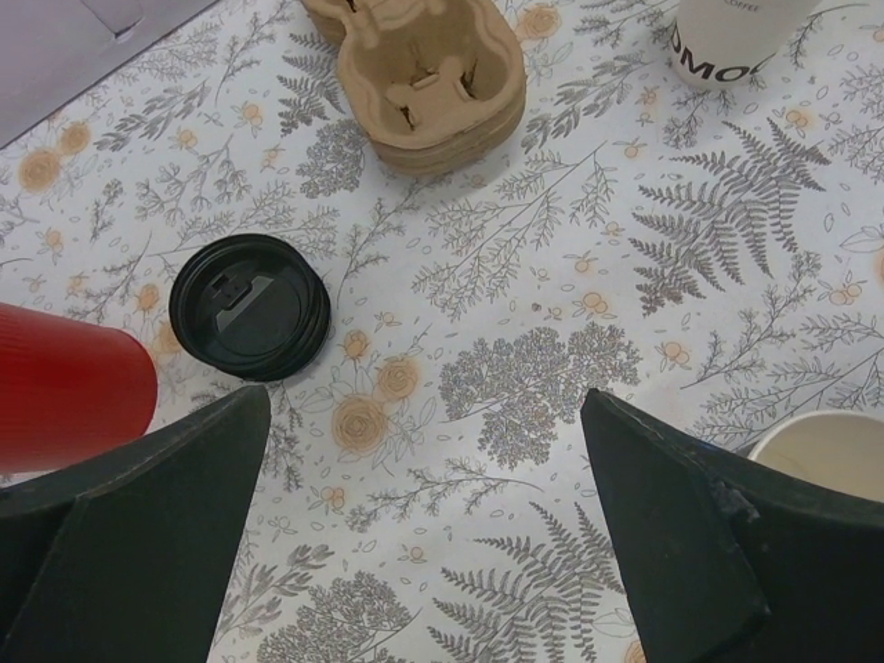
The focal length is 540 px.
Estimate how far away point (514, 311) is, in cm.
36.8
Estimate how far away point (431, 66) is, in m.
0.370
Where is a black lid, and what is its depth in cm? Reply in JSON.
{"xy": [250, 307], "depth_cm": 35.3}
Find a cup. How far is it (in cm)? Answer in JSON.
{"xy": [78, 380], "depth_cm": 33.1}
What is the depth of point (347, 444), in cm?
37.3
